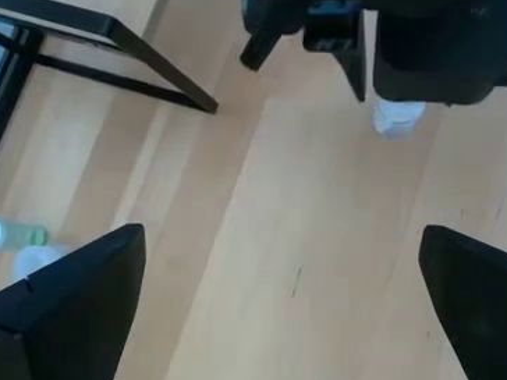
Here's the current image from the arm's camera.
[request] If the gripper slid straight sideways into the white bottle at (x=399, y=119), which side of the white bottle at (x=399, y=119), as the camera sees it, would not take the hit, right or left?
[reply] Right.
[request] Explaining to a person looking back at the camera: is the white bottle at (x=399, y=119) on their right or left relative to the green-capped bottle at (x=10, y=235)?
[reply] Left.
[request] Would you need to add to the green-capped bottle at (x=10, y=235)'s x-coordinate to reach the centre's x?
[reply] Yes.
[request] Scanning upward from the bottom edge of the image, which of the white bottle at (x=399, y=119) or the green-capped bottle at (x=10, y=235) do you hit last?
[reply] The white bottle.
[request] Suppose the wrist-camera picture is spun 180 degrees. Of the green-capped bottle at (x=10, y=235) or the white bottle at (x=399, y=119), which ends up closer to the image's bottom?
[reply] The white bottle.
